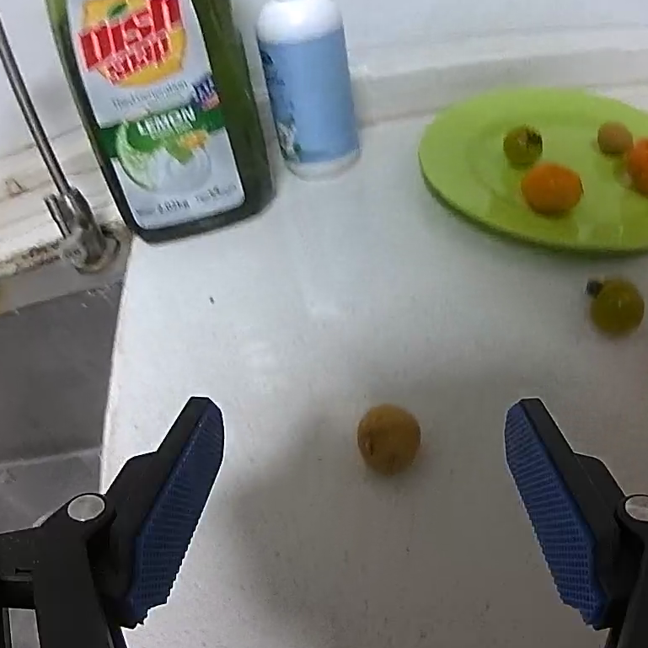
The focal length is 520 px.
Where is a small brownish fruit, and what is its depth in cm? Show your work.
Location: (389, 439)
Edge pixels: (356, 440), (420, 440)
Span in the image = 420 - 356 = 64 px
True span ≈ 2.5 cm
Depth = focal length × true span / span in the image = 520 × 2.5 / 64 = 20.3 cm
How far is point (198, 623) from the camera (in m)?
0.160
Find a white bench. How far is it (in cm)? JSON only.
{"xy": [371, 612], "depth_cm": 16.1}
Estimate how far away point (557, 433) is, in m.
0.097
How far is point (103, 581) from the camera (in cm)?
6.1
